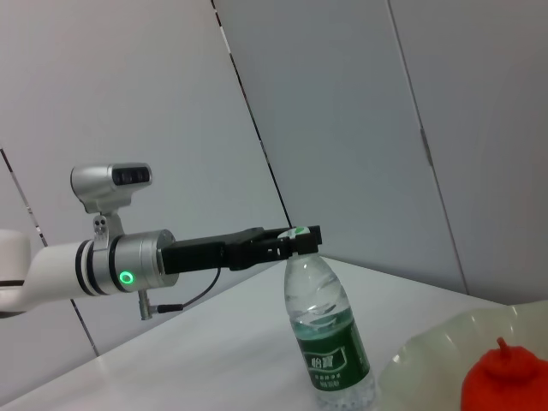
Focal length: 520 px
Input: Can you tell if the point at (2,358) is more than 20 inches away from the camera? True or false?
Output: True.
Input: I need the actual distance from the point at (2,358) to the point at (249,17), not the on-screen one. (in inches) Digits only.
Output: 25
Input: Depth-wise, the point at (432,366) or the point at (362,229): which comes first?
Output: point at (432,366)
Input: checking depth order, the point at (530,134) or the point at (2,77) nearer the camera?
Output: point at (530,134)
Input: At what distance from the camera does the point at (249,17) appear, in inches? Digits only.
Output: 33
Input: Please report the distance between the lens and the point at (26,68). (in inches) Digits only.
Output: 30
